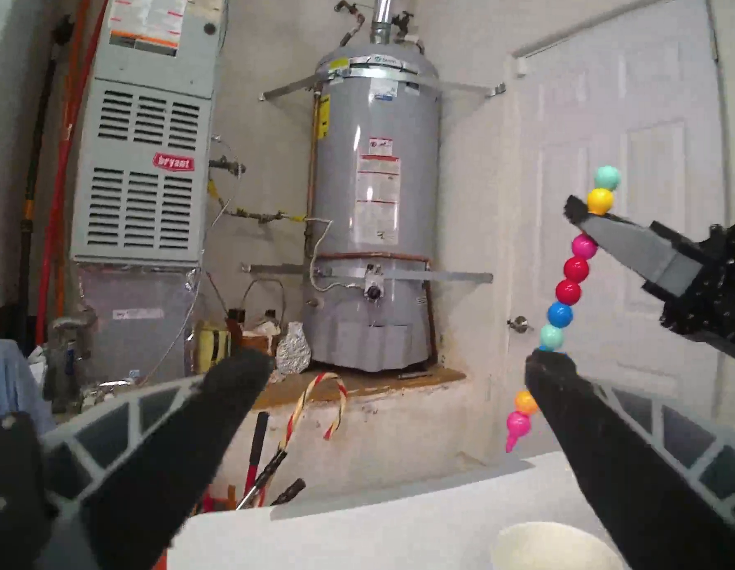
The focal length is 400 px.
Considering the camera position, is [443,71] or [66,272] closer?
[66,272]

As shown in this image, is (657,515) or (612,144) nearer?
(657,515)

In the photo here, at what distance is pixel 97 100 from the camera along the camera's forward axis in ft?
3.378

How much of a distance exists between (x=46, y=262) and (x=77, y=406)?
51.6cm

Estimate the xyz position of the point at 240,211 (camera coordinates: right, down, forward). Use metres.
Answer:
(-0.598, -0.338, 1.873)

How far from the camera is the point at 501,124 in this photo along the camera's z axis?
1684mm

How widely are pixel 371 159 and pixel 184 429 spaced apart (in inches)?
66.79

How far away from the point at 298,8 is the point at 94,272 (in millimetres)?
1780

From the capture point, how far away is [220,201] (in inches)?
72.98

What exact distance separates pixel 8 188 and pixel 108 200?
19.29 inches

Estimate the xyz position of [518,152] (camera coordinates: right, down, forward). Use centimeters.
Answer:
(64.6, -56.8, 163.6)

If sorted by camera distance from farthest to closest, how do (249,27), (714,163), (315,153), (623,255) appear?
(249,27), (315,153), (714,163), (623,255)

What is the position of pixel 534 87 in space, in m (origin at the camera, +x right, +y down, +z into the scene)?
(0.703, -0.834, 1.562)

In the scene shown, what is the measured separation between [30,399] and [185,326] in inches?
23.43

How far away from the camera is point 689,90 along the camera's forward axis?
1.036 metres

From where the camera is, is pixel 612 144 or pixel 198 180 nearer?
pixel 198 180

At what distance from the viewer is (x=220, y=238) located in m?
1.927

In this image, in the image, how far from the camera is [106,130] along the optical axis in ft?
3.453

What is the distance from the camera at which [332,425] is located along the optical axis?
1334 millimetres

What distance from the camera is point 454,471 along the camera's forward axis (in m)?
1.801

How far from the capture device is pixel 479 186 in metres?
1.786

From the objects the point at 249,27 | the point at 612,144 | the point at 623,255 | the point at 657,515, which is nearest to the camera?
the point at 657,515

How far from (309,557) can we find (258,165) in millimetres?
1893
